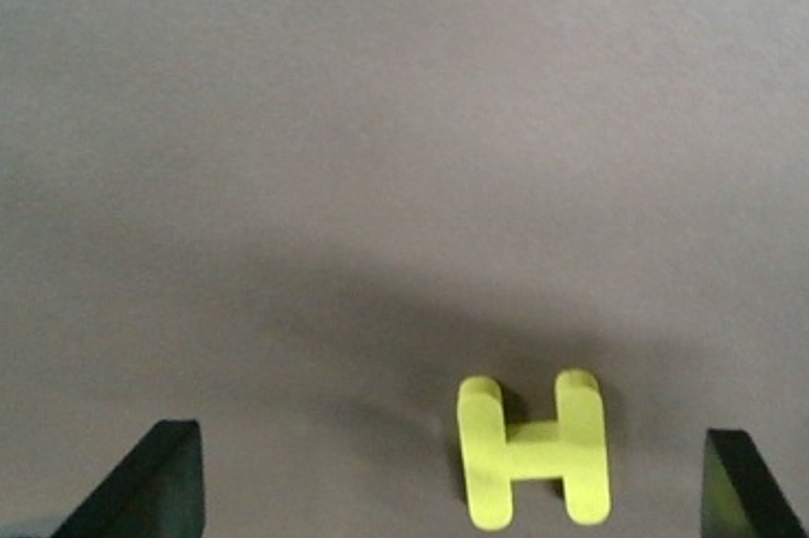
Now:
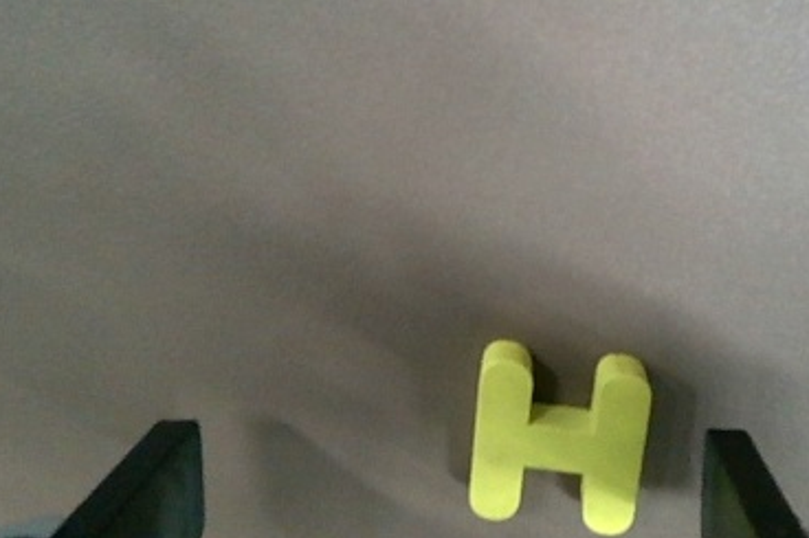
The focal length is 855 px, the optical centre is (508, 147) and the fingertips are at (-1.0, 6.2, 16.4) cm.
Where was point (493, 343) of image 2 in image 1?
[465, 380]
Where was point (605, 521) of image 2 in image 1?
[587, 512]
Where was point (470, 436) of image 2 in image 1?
[458, 459]
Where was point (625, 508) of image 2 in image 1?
[602, 498]
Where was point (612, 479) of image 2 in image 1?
[587, 476]
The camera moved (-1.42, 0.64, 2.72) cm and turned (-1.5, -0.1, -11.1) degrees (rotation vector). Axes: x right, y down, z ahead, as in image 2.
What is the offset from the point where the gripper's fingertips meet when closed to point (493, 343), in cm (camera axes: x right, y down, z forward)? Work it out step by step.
Match in image 1: (465, 380)
Lens distortion: small
Corrected for the turn = (465, 380) rotated by (1.5, 0.1, 11.1) degrees = (425, 344)
Disparity in x = 425 − 493 = -68 px
Pixels from centre = 425 − 508 = -83 px
Depth = (focal length × move right − pixels from centre × move ahead) / disparity = (855 × (-1.42) − (-83) × 2.72) / (-68) = (-1214.1 − (-225.76)) / (-68) = -988.34 / (-68) = 14.5 cm
Right of the camera = (x − centre x) × depth / focal length = (493 − 508) × 14.5 / 855 = -0.3 cm
Down from the camera = (y − centre y) × depth / focal length = (343 − 147) × 14.5 / 855 = 3.3 cm
Offset = (right, down, depth) − fingertips = (-0.3, 3.3, 14.5) − (-1.0, 6.2, 16.4) = (0.7, -2.9, -1.9) cm
Between the fingers? no
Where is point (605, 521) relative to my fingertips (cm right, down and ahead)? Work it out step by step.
Match in image 1: (587, 512)
Lens distortion: small
Corrected for the turn = (587, 512) rotated by (1.5, 0.1, 11.1) degrees = (519, 494)
Disparity in x = 519 − 605 = -86 px
Pixels from centre = 519 − 508 = 11 px
Depth = (focal length × move right − pixels from centre × move ahead) / disparity = (855 × (-1.42) − 11 × 2.72) / (-86) = (-1214.1 − 29.92) / (-86) = -1244.02 / (-86) = 14.5 cm
Right of the camera = (x − centre x) × depth / focal length = (605 − 508) × 14.5 / 855 = 1.6 cm
Down from the camera = (y − centre y) × depth / focal length = (521 − 147) × 14.5 / 855 = 6.3 cm
Offset = (right, down, depth) − fingertips = (1.6, 6.3, 14.5) − (-1.0, 6.2, 16.4) = (2.6, 0.1, -1.9) cm
Between the fingers? maybe
